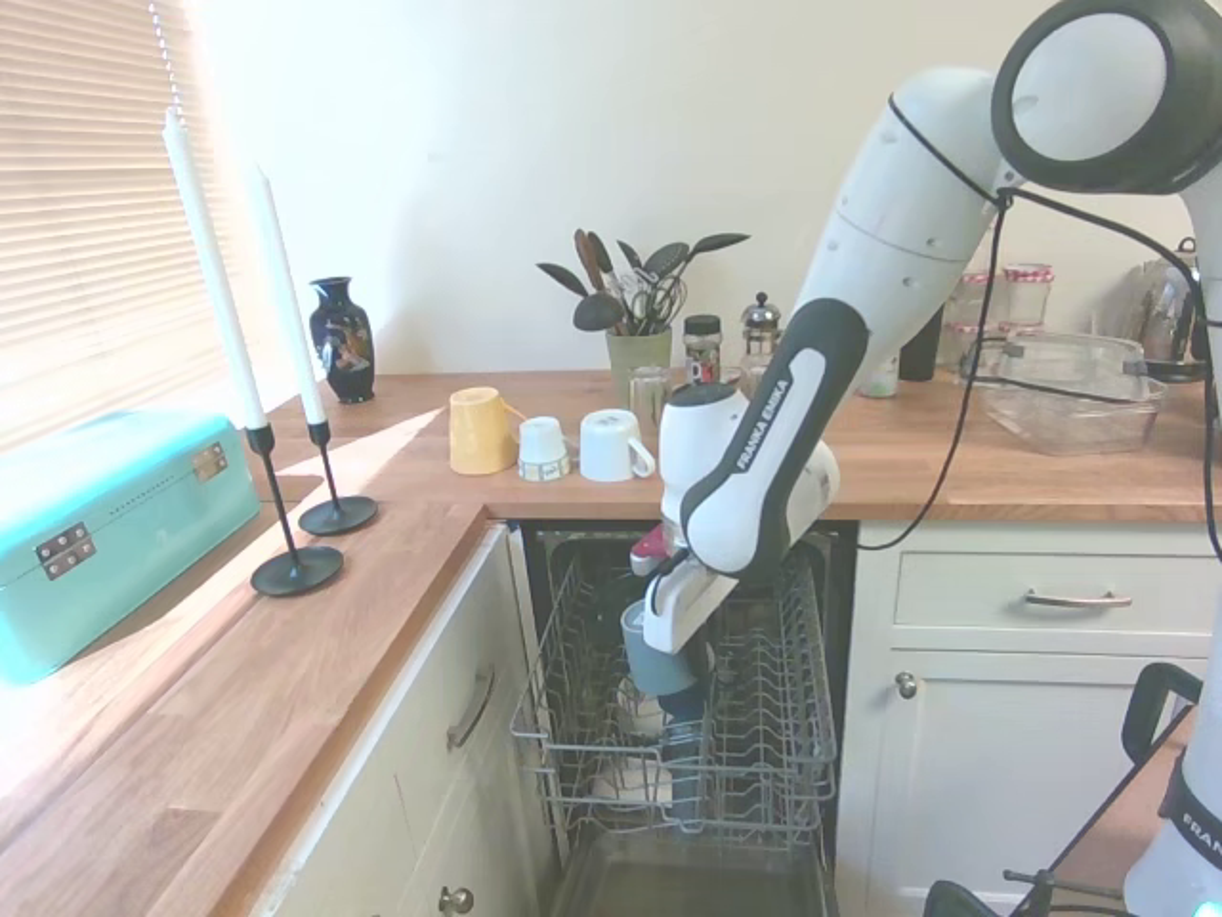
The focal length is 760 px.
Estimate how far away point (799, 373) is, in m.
0.58
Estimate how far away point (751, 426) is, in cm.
61.3
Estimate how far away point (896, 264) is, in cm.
55.2
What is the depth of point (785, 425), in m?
0.59
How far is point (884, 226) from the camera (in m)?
0.55
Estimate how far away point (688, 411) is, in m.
0.72
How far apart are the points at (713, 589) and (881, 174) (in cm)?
45.6
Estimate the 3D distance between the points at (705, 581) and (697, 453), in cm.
16.1
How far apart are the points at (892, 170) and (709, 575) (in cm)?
44.5
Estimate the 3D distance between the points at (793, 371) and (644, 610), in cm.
31.0
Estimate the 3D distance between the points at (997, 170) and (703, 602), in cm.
48.8
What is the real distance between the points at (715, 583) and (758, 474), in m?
0.24
